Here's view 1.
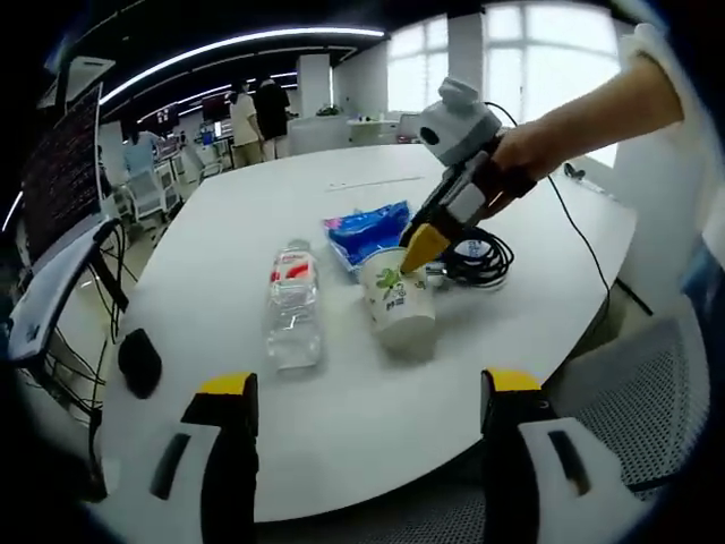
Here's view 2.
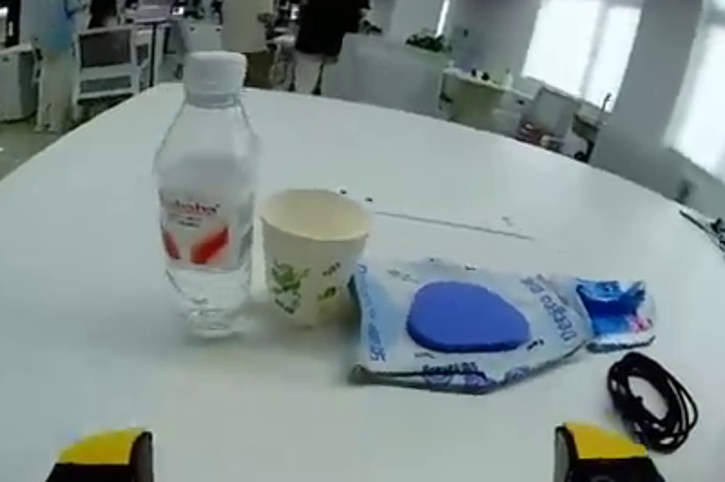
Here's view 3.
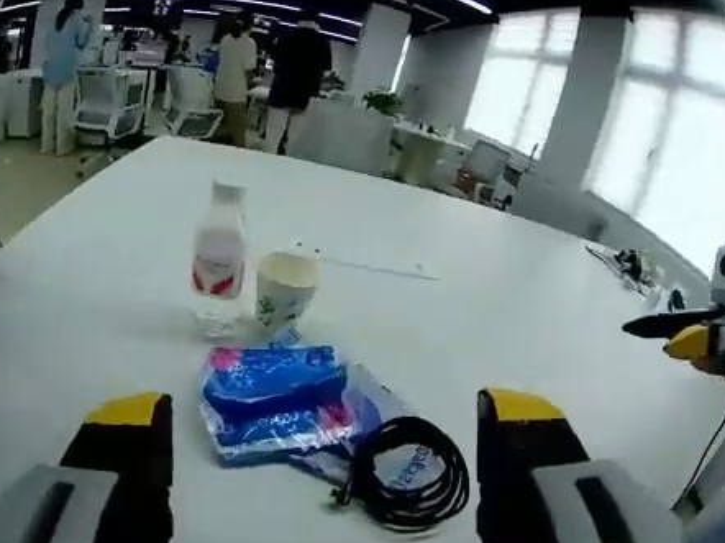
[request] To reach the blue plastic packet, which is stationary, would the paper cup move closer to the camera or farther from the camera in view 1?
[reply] farther
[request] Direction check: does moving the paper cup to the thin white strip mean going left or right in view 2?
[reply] right
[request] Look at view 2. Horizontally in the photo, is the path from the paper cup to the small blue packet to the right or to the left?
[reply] right
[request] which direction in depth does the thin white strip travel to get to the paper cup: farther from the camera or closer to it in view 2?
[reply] closer
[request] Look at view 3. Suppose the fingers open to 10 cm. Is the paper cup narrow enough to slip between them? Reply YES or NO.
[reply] YES
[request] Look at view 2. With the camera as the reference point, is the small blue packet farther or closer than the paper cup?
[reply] farther
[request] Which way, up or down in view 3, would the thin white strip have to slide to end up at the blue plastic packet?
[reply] down
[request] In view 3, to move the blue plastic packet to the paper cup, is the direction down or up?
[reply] up
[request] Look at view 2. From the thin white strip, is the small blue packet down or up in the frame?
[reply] down
